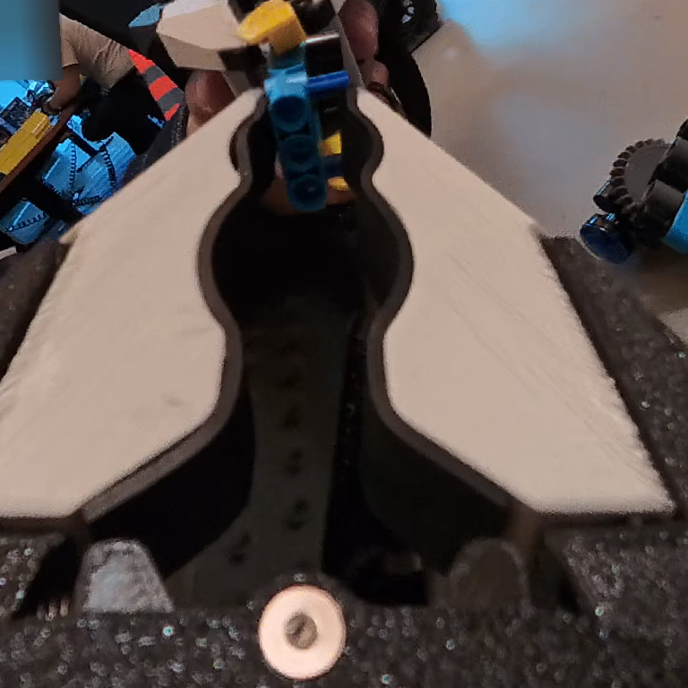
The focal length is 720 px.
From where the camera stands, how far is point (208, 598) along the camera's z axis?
0.820 feet

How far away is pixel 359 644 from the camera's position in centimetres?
5.8

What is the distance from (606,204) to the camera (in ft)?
0.709

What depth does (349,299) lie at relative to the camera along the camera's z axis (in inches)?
12.52

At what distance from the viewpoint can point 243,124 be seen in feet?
0.373

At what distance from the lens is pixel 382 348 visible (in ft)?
0.268

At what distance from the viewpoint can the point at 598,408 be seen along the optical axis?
77 mm
